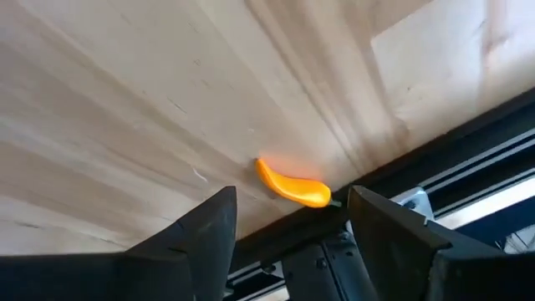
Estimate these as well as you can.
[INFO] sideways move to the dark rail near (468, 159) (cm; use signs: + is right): 10.5
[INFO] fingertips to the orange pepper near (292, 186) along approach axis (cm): 4.6
